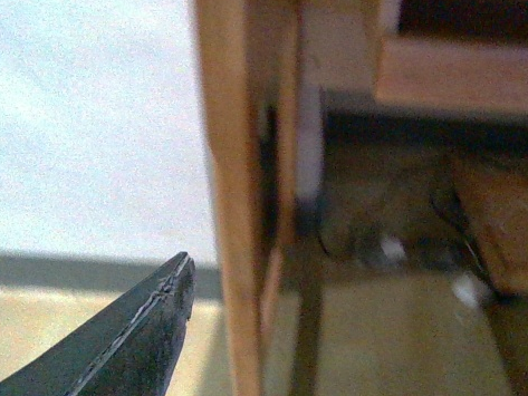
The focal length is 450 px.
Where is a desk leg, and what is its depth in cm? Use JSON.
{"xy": [228, 94], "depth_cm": 36.0}
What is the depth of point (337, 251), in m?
1.088
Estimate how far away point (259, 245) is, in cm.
48.0
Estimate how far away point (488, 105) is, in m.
0.332
